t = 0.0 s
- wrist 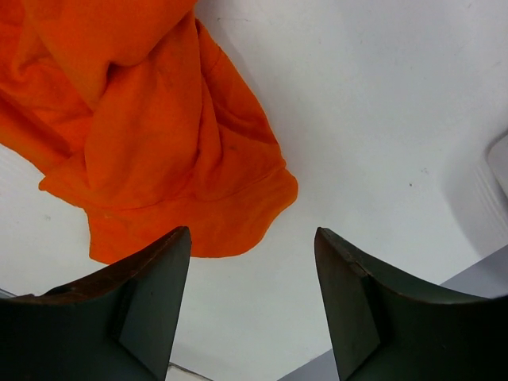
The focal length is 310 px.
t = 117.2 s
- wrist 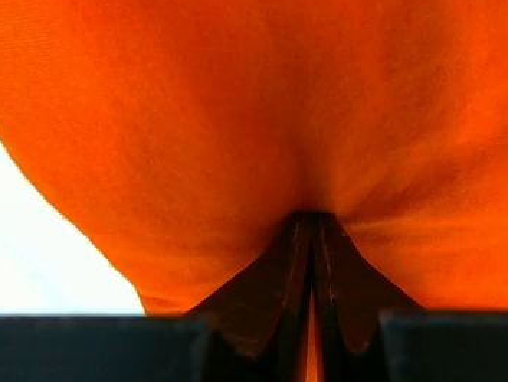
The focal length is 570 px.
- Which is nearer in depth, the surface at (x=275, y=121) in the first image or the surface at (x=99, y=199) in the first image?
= surface at (x=99, y=199) in the first image
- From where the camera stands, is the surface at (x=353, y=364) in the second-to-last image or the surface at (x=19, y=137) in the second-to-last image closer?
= surface at (x=353, y=364) in the second-to-last image
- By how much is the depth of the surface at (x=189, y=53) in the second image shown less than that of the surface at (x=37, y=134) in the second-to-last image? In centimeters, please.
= 9.4
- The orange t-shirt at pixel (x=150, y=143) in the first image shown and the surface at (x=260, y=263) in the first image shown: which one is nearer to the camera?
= orange t-shirt at pixel (x=150, y=143) in the first image shown
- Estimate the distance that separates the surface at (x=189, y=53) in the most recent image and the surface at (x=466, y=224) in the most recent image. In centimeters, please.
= 7.5
